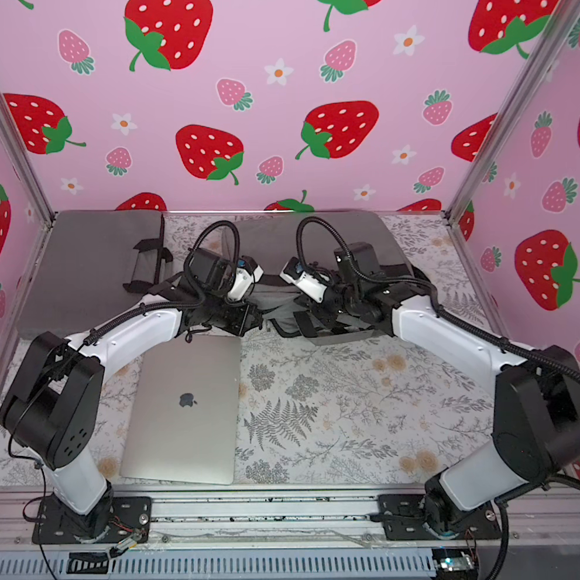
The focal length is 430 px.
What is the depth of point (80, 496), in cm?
60.4
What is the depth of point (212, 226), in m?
0.740
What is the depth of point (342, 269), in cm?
74.2
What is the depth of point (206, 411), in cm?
88.1
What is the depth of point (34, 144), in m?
1.092
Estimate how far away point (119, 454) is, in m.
0.833
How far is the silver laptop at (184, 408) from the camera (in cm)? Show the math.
Opposite edges: (130, 405), (237, 411)
Physical size ≈ 22.4 cm
Apparent size = sqrt((237 - 130)^2 + (411 - 405)^2) = 107 px
Depth = focal length * physical size / apparent size = 430 * 22.4 / 107 = 90.0 cm
